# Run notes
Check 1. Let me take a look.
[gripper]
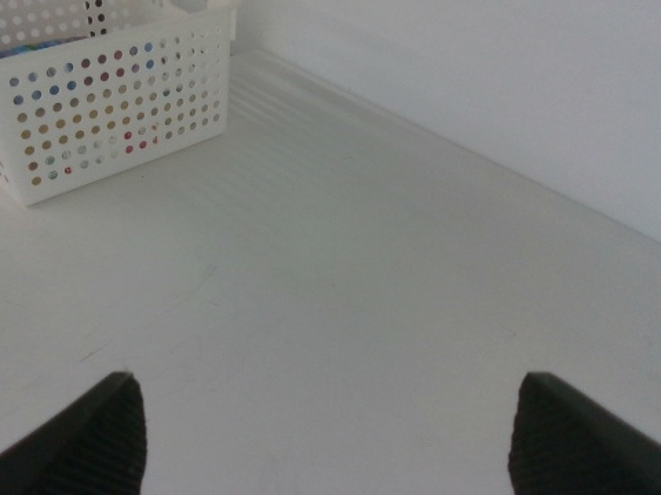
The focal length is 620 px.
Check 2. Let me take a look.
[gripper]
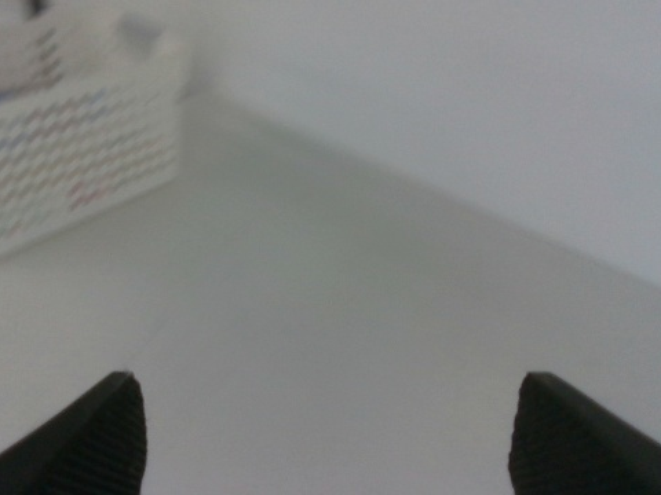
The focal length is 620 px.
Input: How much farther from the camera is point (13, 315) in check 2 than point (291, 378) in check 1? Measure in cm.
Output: 6.7 cm
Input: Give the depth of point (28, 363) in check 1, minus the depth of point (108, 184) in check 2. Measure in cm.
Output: -19.4 cm
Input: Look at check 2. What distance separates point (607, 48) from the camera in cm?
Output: 54.4 cm
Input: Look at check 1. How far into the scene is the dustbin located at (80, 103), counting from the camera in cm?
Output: 54.0 cm
